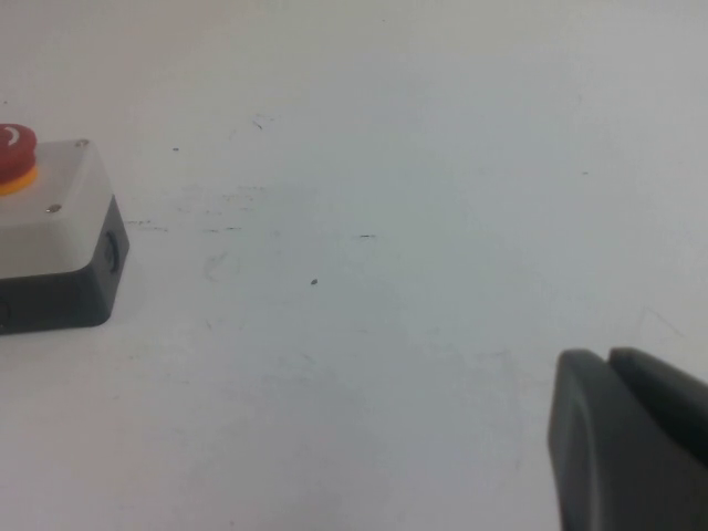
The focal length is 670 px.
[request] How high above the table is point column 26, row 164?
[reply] 78 mm
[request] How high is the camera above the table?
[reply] 225 mm
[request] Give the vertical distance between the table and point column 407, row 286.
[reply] 0 mm
